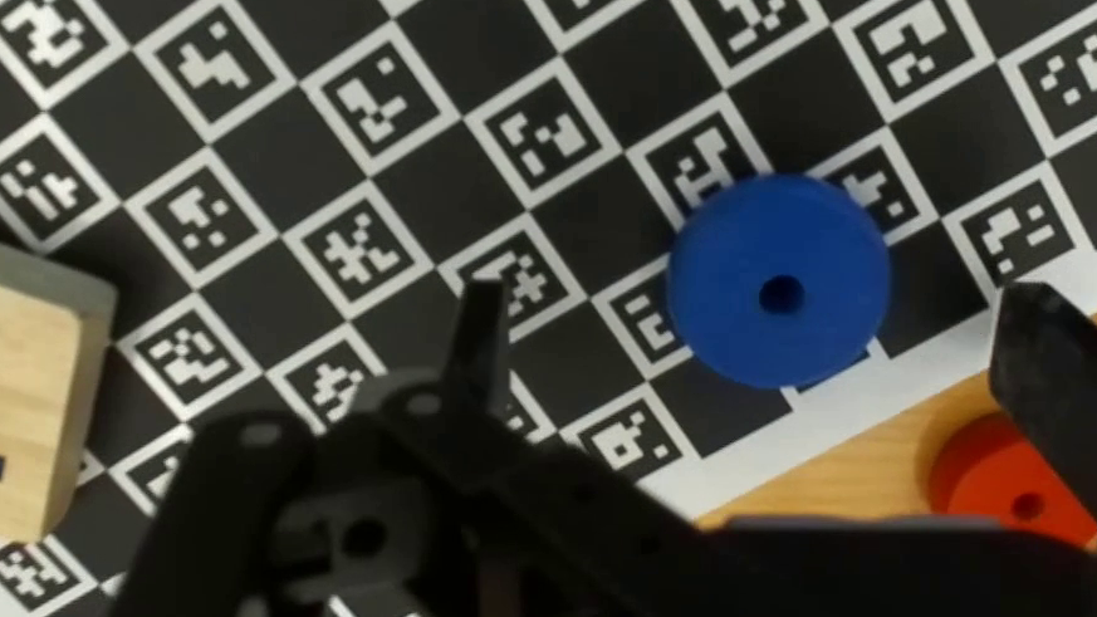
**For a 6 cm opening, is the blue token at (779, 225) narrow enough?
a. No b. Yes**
b. Yes

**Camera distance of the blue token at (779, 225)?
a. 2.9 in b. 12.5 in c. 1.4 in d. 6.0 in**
d. 6.0 in

